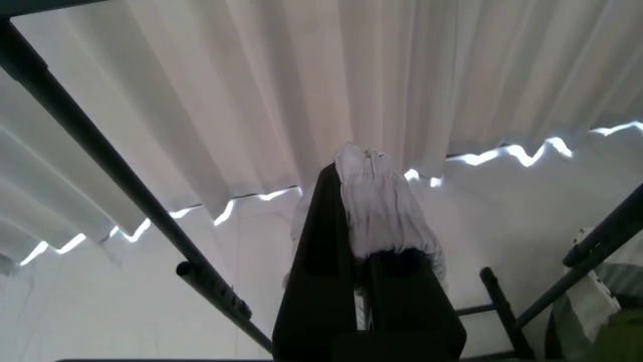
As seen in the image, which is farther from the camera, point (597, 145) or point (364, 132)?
point (597, 145)

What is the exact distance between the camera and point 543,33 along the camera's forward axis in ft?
3.308

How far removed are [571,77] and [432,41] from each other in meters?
0.564

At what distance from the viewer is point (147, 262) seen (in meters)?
1.364

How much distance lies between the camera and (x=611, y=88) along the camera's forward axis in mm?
1200

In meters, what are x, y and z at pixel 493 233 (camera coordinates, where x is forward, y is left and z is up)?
(1.242, -0.664, -0.195)

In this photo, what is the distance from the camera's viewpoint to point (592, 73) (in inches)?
45.57

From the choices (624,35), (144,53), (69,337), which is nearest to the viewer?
(144,53)

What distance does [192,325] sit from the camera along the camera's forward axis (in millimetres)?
1187

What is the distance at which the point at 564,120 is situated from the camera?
133.0 centimetres

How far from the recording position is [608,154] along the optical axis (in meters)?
1.394

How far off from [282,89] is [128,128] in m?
0.544

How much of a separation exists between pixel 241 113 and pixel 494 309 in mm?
1069

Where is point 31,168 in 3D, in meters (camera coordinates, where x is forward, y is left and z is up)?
(1.149, 1.027, 0.052)

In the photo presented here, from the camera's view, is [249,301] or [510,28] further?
[249,301]

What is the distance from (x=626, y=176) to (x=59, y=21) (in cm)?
200.3

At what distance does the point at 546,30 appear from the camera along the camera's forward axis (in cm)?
99.9

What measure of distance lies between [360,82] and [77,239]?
1.414 m

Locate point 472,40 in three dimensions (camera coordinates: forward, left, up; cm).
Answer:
(94.6, -44.5, 41.5)

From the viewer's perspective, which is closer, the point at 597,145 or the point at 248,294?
the point at 248,294

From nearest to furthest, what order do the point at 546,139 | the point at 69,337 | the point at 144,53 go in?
1. the point at 144,53
2. the point at 69,337
3. the point at 546,139

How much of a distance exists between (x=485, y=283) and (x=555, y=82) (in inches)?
29.74

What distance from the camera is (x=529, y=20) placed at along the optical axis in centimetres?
96.1
